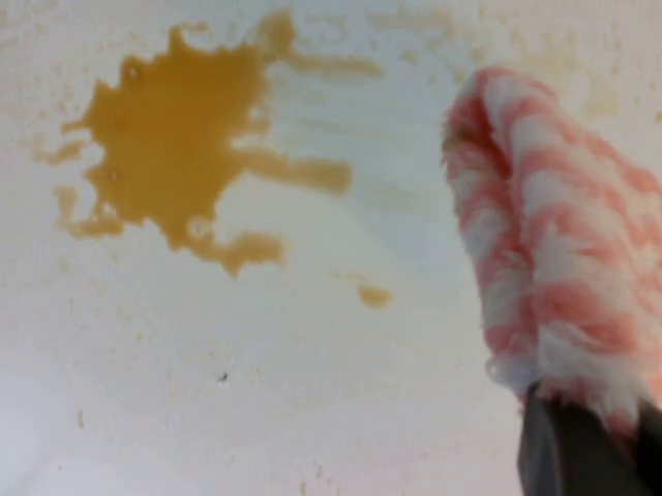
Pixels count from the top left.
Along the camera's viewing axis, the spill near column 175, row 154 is 12.5 inches out.
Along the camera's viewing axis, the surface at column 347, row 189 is 11.7 inches out.
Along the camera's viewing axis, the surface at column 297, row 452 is 11.6 inches out.
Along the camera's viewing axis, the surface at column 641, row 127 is 10.9 inches out.
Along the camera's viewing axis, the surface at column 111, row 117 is 12.9 inches out.
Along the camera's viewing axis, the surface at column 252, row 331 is 12.0 inches out.
